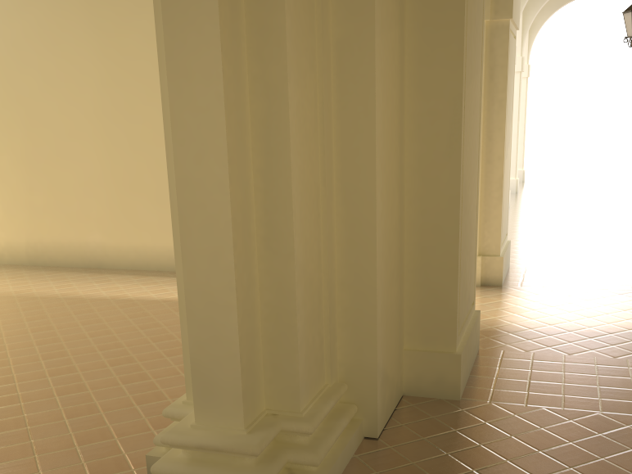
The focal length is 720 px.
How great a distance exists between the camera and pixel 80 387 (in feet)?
21.9

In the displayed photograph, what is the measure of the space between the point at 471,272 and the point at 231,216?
3.41 metres

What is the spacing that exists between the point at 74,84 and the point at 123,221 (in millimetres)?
2317

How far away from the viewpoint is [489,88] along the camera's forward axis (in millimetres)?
10021

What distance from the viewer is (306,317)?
15.6 feet

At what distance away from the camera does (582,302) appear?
9264 mm

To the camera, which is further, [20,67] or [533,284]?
[20,67]

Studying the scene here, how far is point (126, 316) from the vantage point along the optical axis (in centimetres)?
924

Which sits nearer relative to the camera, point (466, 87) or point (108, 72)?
point (466, 87)

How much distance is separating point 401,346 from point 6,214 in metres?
9.39

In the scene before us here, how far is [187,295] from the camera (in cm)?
442

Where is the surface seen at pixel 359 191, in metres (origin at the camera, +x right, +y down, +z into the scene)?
(0.31, -0.31, 5.12)

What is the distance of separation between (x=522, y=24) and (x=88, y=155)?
1460cm

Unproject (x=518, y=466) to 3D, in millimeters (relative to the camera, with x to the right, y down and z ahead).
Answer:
(1422, 1602, 4883)

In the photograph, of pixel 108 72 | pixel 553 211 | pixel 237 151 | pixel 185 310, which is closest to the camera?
pixel 237 151

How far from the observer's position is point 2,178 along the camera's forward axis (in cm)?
1286

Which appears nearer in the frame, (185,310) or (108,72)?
(185,310)

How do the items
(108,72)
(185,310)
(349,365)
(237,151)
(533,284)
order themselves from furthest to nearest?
(108,72) > (533,284) > (349,365) > (185,310) > (237,151)

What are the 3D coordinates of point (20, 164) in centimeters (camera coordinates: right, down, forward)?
(-513, -125, 1268)

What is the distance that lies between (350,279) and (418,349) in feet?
4.37

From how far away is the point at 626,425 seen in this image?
5505 millimetres

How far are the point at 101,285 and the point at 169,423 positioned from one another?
229 inches

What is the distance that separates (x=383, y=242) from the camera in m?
5.34
